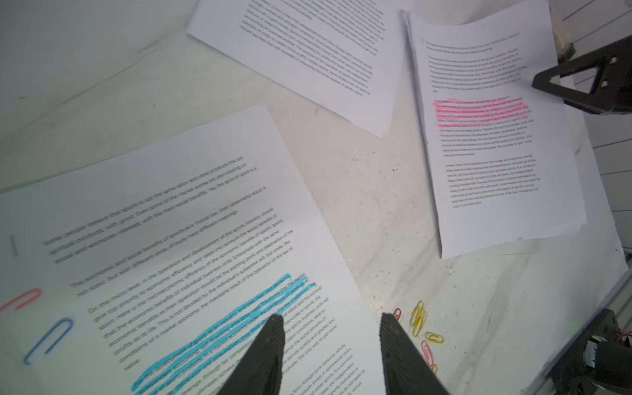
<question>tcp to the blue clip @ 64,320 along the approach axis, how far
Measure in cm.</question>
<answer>~3.4 cm</answer>
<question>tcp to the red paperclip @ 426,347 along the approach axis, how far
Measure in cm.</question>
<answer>~9.1 cm</answer>
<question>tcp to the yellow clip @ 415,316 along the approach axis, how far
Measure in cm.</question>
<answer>~10.5 cm</answer>
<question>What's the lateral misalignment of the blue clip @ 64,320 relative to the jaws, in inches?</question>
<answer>left: 6.8 in</answer>
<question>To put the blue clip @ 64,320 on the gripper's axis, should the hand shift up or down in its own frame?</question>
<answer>down</answer>
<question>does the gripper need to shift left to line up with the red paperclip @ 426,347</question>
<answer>no</answer>
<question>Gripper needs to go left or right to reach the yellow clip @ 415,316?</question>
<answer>right</answer>
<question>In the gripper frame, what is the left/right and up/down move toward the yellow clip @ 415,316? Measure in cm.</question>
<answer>right: 10.0 cm, down: 13.6 cm</answer>
